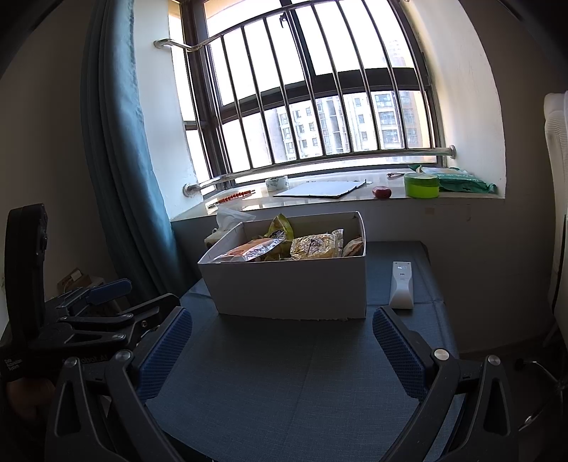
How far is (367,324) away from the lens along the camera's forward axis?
0.317 m

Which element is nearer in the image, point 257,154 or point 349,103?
point 349,103

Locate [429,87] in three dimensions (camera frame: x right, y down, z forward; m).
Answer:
(0.688, -0.731, 0.622)

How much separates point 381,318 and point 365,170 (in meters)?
1.041

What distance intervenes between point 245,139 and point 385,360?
107.8 centimetres

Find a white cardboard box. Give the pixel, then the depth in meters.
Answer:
(295, 291), 0.337 meters

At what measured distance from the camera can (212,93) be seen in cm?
99.2

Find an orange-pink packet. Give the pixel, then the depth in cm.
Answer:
(249,249), 38.1 cm

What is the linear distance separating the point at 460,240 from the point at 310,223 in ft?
1.462

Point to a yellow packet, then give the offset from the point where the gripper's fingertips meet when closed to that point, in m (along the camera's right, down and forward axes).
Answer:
(316, 245), offset (0.062, -0.037, 0.244)

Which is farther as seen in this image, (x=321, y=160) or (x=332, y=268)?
(x=321, y=160)

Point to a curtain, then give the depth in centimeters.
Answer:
(121,160), 56.6 centimeters

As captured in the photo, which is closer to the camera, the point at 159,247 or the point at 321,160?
the point at 159,247

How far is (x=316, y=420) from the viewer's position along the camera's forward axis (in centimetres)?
19.6

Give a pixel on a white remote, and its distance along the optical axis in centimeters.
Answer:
[401,284], 34.2 centimeters

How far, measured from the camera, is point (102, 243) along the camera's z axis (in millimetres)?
805

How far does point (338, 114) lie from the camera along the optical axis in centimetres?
82.0

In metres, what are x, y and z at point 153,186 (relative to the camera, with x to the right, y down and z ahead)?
(-0.460, -0.218, 0.678)

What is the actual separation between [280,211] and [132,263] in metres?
0.620

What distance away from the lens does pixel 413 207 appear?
0.486 metres

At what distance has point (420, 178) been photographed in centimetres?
44.1

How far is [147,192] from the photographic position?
2.135ft
